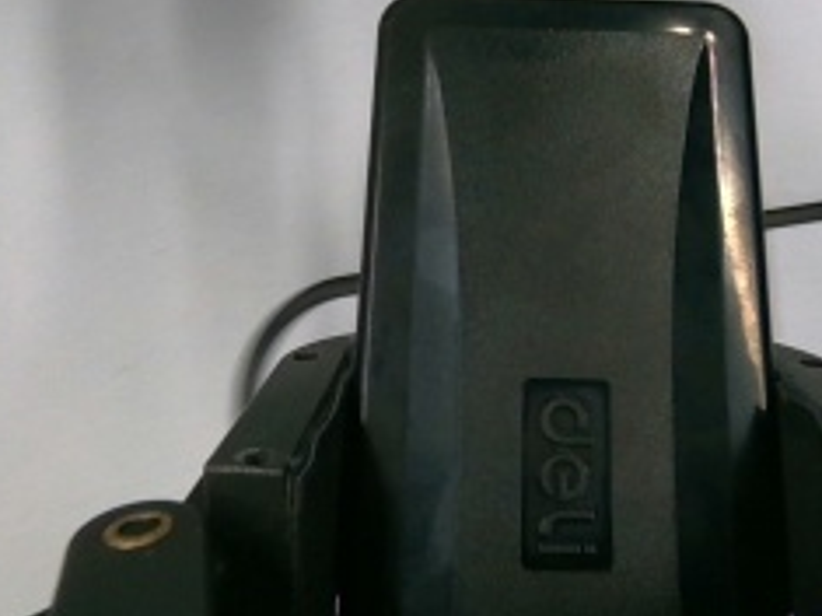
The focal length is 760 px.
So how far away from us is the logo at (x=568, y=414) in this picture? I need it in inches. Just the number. 3.1
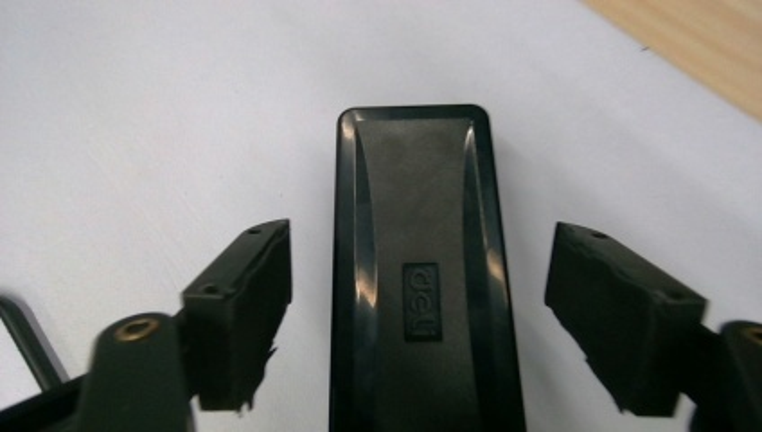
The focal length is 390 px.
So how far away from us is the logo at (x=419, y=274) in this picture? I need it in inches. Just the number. 4.3
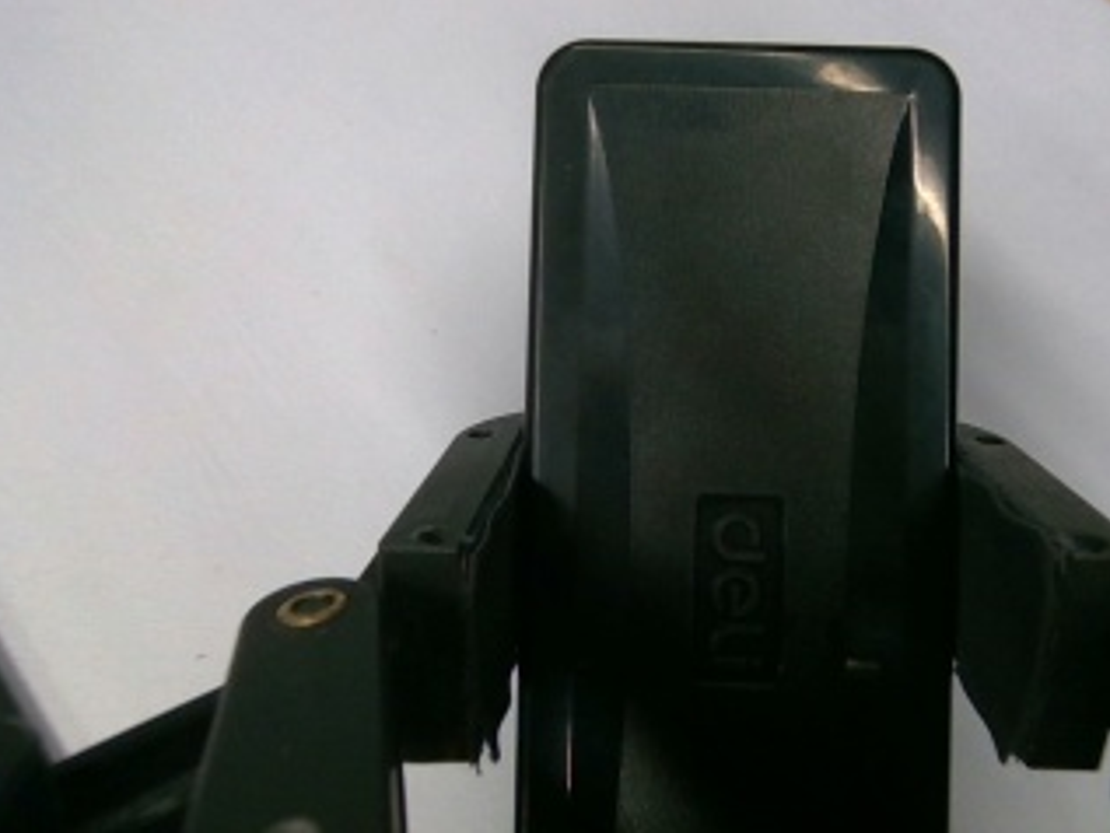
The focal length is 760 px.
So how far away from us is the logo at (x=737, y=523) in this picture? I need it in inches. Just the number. 3.0
